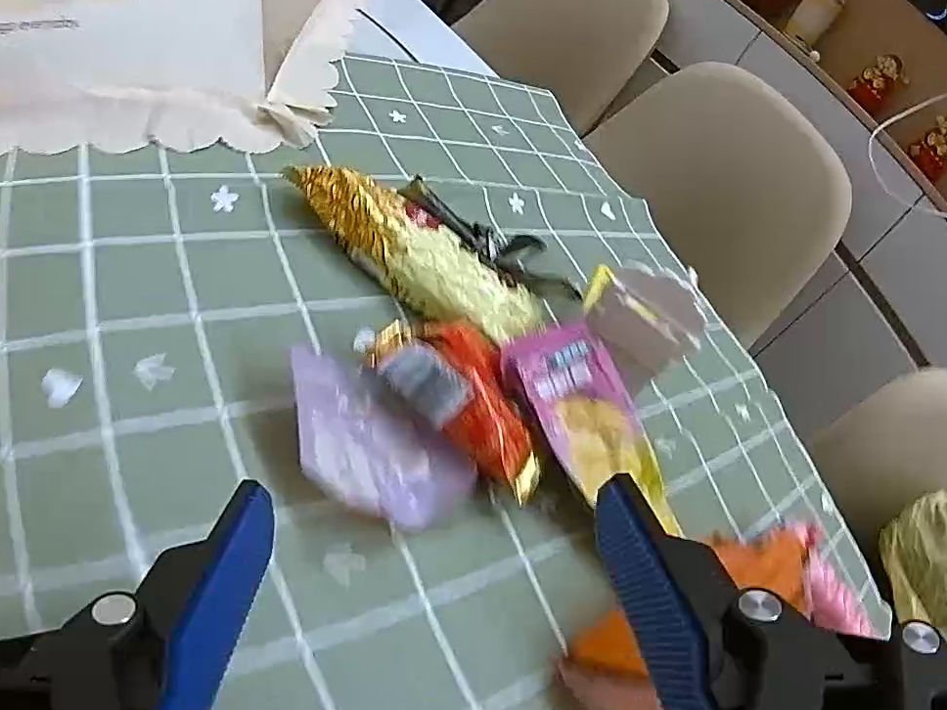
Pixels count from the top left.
Q: If the picture were rotated 90 degrees to the right, would the pink cartoon-printed wrapper @ <560, 370> sit below or above the lilac packet @ <380, 463>?
A: below
Q: To touch the pink cartoon-printed wrapper @ <560, 370> and then the lilac packet @ <380, 463>, should the gripper travel to the right or left?
A: left
